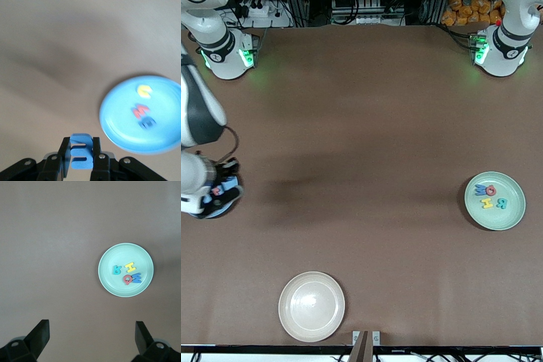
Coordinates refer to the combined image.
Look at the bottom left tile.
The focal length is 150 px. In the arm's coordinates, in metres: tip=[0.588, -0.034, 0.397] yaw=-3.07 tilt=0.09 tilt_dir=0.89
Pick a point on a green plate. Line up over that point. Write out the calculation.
Green plate: pixel (108, 260)
Spot straight below the gripper: (105, 273)
Gap right in the image ≈ 0.009 m
Gap up in the image ≈ 0.047 m
Image right, in the arm's axes = (cos(yaw), sin(yaw)) = (cos(-3.07), sin(-3.07)) = (-0.997, -0.072)
Image up, in the arm's axes = (-sin(yaw), cos(yaw)) = (0.072, -0.997)
Move = gap right × image right + gap up × image up = 0.009 × (-0.997, -0.072) + 0.047 × (0.072, -0.997) = (-0.006, -0.048) m
Goal = tip + move = (0.588, -0.034) + (-0.006, -0.048) = (0.582, -0.082) m
Length of the move = √((-0.006)² + (-0.048)²) = 0.048 m
Lined up before moving (within 0.02 m)? 0.048 ≥ 0.02, so no
